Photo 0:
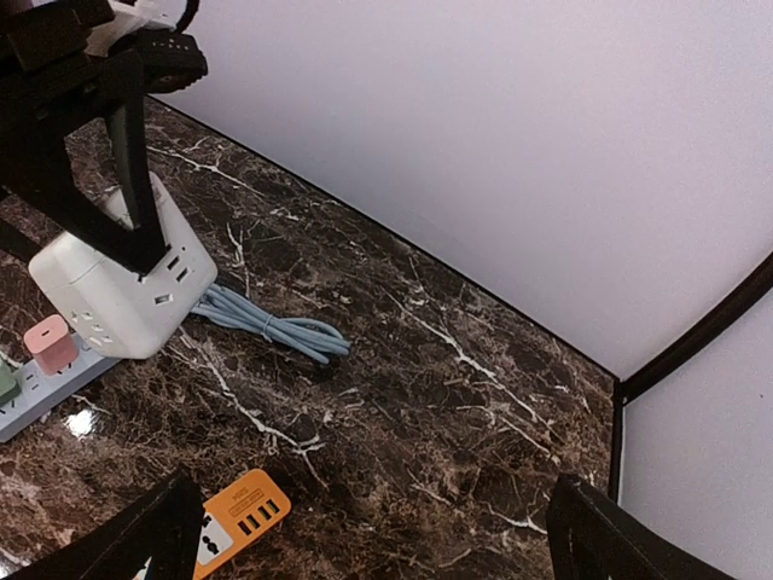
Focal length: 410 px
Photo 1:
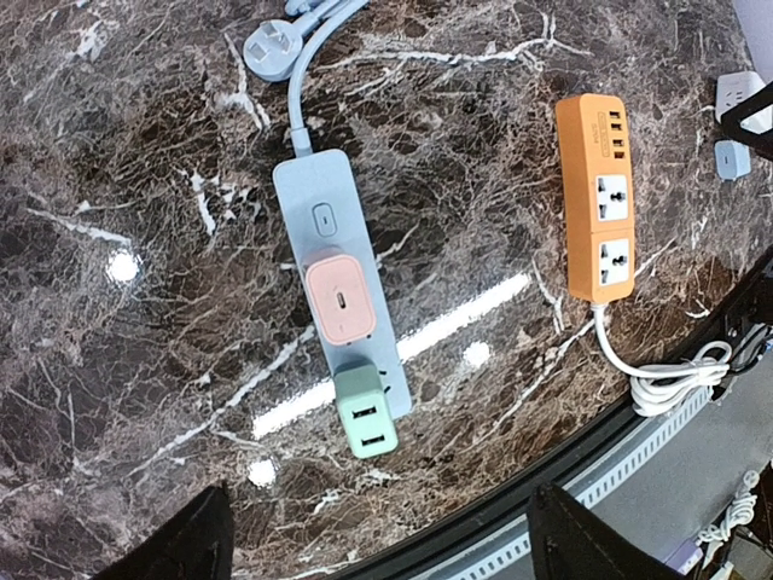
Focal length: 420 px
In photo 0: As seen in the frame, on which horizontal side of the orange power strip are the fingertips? right
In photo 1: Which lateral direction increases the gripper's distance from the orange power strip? left
